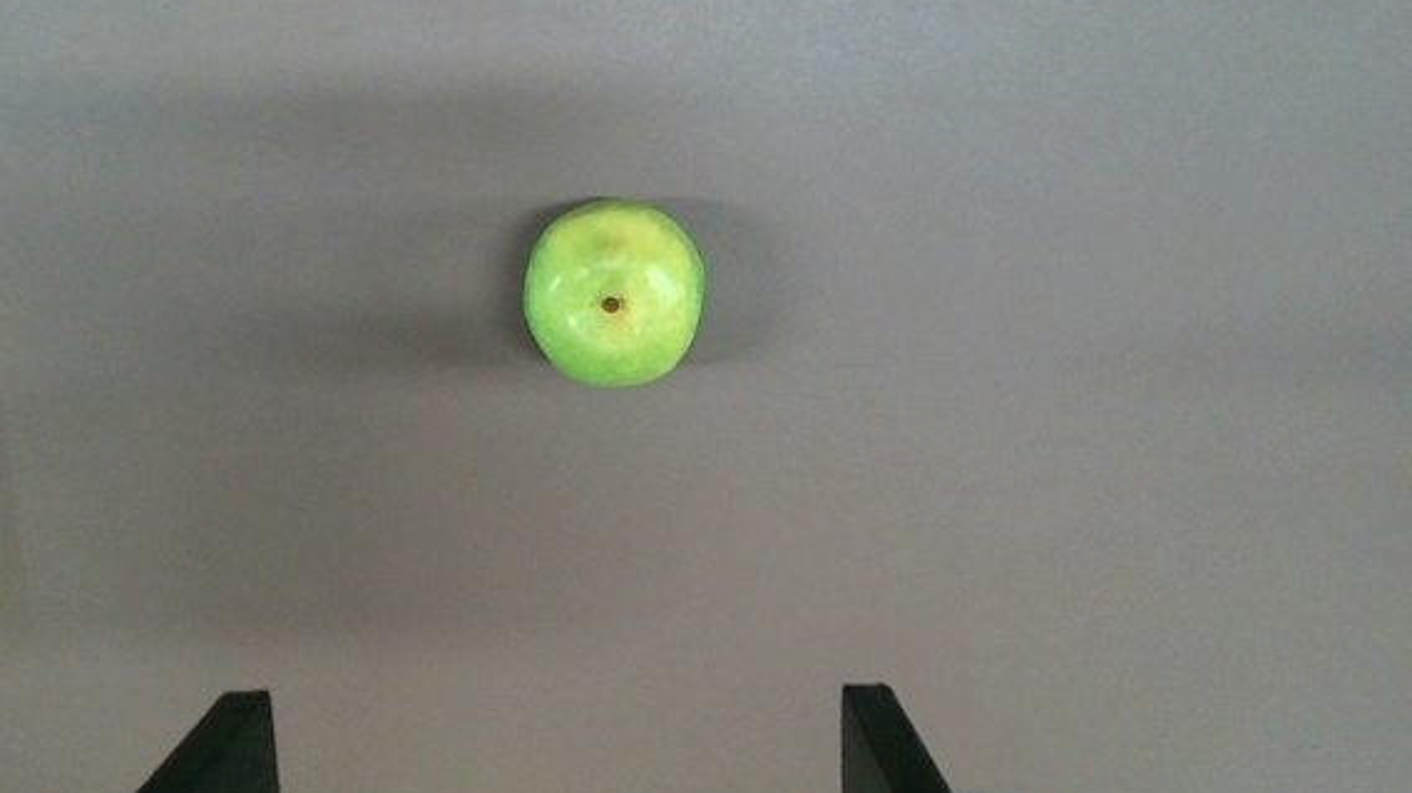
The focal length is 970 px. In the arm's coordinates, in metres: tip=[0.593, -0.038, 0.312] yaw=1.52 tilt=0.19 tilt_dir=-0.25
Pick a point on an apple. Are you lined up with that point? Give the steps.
Apple: at (612, 289)
Going straight down, the gripper lands at: (611, 322)
Error right in the image ~ 0.000 m
Error up in the image ~ 0.014 m
Image right, in the arm's axes = (cos(yaw), sin(yaw)) = (cos(1.52), sin(1.52)) = (0.051, 0.999)
Image up, in the arm's axes = (-sin(yaw), cos(yaw)) = (-0.999, 0.051)
Move = error right * image right + error up * image up = 0.000 * (0.051, 0.999) + 0.014 * (-0.999, 0.051) = (-0.014, 0.001) m
Target = tip + move = (0.593, -0.038) + (-0.014, 0.001) = (0.579, -0.037) m
Distance to move = sqrt((-0.014)**2 + 0.001**2) = 0.014 m
Lined up (within 0.02 m)? 0.014 < 0.02, so yes
